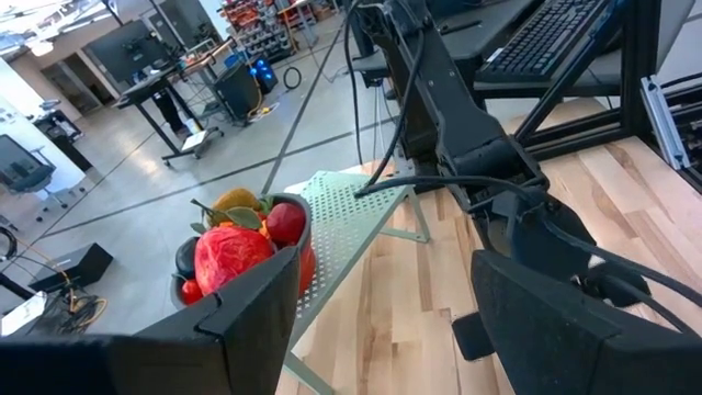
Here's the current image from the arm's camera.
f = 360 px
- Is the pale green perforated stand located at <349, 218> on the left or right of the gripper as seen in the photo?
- Looks like left.
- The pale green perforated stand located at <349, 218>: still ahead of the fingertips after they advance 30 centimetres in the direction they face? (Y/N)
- Y
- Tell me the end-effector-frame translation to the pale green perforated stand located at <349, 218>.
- It's 1.9 centimetres left, 15.4 centimetres down and 40.0 centimetres forward in the gripper's frame.
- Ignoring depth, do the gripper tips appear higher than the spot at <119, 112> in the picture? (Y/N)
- N.
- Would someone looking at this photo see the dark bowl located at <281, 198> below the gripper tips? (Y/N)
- N.
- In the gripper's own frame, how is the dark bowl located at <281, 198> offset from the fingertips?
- The hand-frame displacement from the fingertips to the dark bowl located at <281, 198> is 11.3 centimetres left, 11.0 centimetres down and 37.0 centimetres forward.
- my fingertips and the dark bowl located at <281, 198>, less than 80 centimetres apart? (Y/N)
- Y
